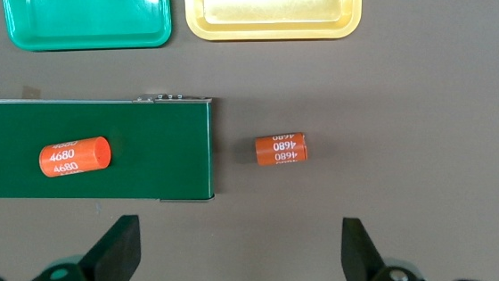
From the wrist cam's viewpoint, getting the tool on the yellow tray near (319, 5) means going up.
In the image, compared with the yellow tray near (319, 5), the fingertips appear lower.
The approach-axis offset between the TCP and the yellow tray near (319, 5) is 40.0 cm.
